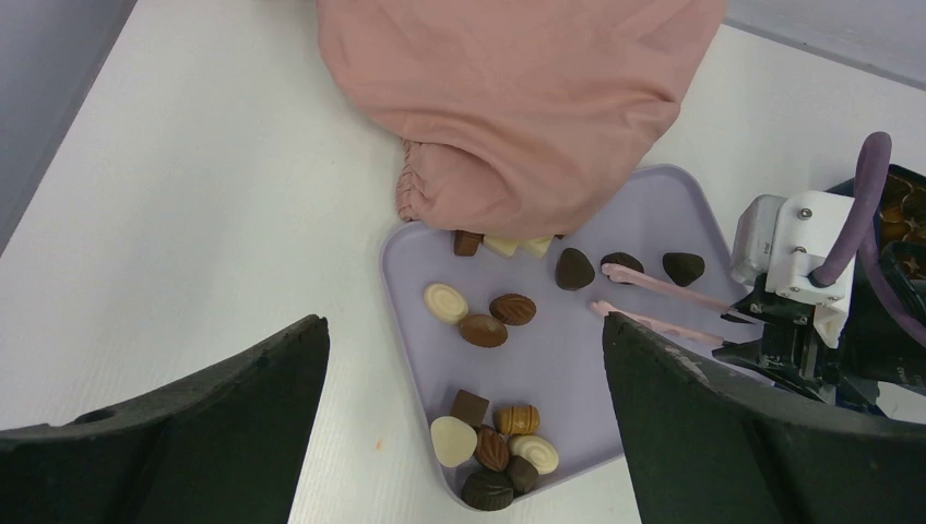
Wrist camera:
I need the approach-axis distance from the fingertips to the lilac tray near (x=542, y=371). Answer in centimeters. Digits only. 8.9
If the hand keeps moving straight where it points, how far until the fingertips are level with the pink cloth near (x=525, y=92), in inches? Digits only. 11.0
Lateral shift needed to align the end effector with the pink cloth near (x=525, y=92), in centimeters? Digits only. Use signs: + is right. 5.0
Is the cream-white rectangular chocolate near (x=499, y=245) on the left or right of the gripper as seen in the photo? right
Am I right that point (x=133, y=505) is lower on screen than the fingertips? Yes
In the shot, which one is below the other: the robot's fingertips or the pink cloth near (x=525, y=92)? The robot's fingertips
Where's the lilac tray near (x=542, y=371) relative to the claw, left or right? right
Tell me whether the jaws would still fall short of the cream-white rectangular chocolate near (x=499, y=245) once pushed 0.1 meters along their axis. Yes
